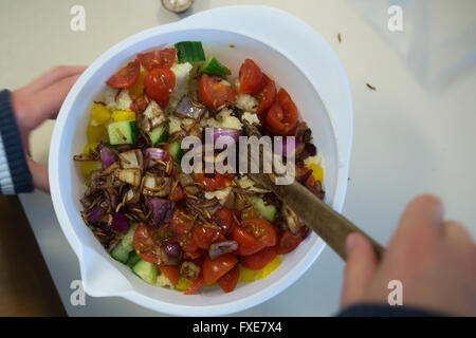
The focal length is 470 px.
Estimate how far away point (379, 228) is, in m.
0.50
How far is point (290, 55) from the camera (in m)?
0.41
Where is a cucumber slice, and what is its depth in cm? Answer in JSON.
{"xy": [214, 68], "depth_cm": 42.5}
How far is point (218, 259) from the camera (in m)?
0.41
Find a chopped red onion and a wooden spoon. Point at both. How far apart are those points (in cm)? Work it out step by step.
Chopped red onion: pixel (161, 210), depth ≈ 40.2 cm
Wooden spoon: pixel (312, 209), depth ≈ 35.2 cm
Gap in the image plane ≈ 12.1 cm
Depth gap = 40.2 - 35.2 = 5.0 cm
Distance = √(gap in the image plane² + depth gap²) = √(12.1² + 5.0²) = 13.1 cm
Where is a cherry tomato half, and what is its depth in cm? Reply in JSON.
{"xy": [282, 115], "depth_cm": 43.7}
